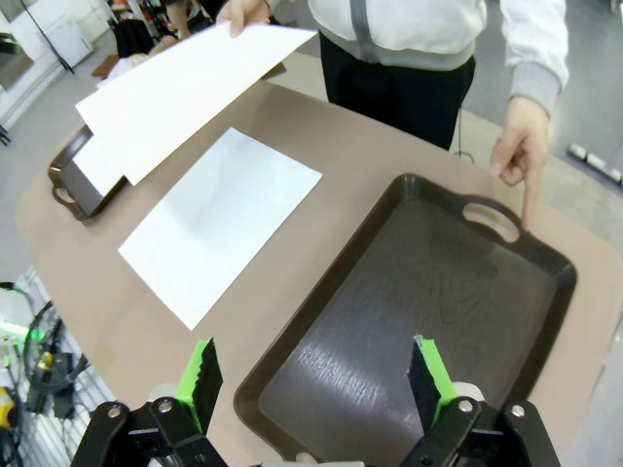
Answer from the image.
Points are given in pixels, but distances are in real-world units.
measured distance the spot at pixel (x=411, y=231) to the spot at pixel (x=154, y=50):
257.9 centimeters
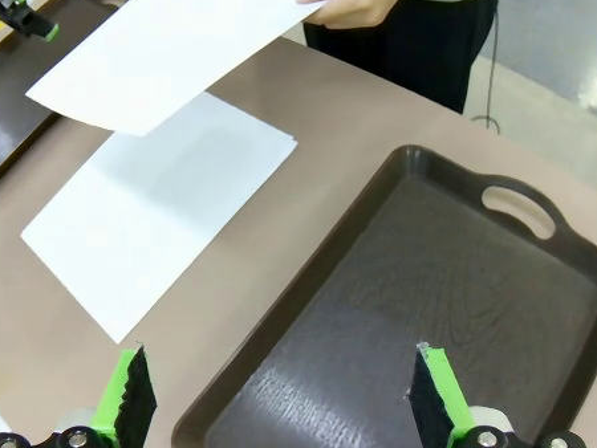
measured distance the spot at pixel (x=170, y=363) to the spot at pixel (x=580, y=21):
222.3 centimeters
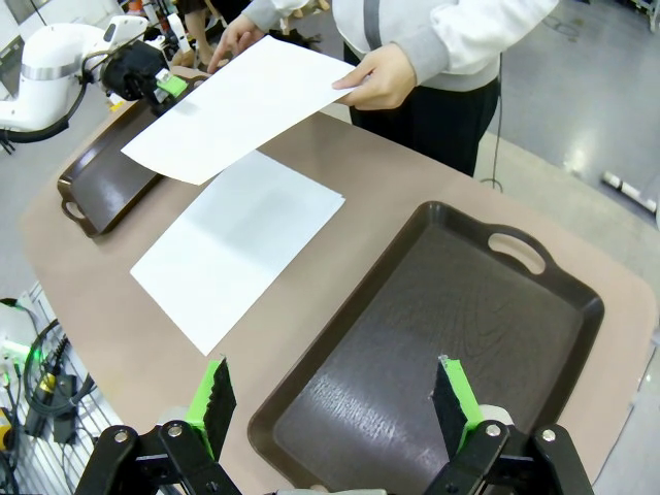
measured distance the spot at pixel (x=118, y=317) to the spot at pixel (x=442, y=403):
54.3 centimeters
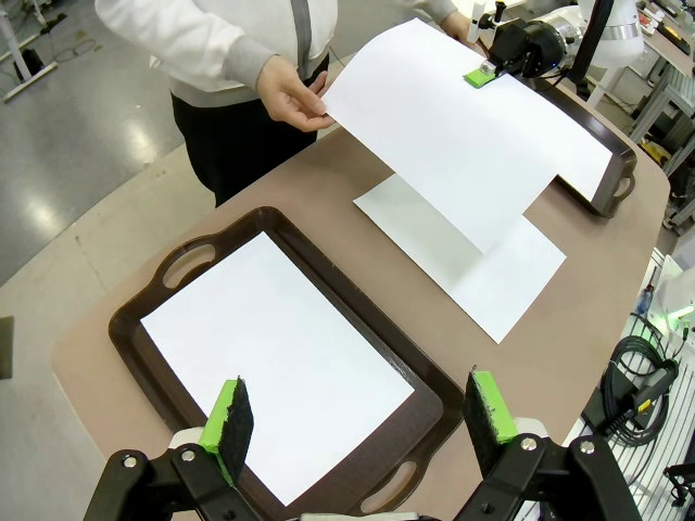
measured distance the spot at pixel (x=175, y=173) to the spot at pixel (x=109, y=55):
139.9 centimeters
